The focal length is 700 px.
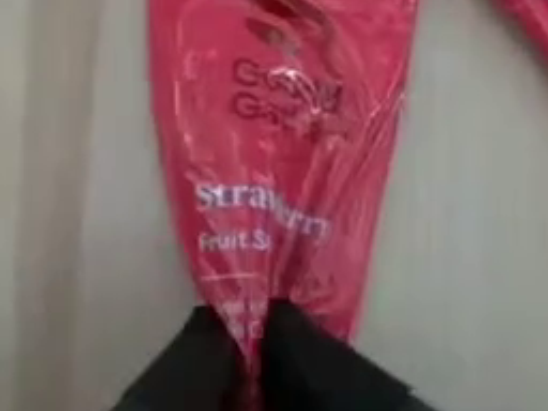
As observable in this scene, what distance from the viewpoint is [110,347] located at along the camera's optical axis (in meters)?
0.093

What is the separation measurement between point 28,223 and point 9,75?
0.069ft

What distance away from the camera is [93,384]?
0.303 ft

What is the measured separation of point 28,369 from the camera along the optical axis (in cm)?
9.0

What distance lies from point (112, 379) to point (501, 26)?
0.080 metres

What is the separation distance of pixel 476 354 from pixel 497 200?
0.077 feet

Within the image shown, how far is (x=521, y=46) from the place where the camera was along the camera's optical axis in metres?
0.114

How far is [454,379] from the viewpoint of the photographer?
10.6 centimetres

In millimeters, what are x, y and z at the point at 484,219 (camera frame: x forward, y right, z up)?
(109, 31, -2)

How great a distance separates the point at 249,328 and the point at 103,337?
0.020 m

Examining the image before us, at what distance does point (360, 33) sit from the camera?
0.106 metres

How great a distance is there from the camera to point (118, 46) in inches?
3.88

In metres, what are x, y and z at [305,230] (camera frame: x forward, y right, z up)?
(0.100, 0.004, -0.004)

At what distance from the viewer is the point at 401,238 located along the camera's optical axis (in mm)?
107

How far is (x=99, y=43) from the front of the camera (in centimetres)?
9.8

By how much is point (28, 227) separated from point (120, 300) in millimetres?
16

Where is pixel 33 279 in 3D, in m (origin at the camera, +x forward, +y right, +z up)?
(0.092, -0.033, -0.010)
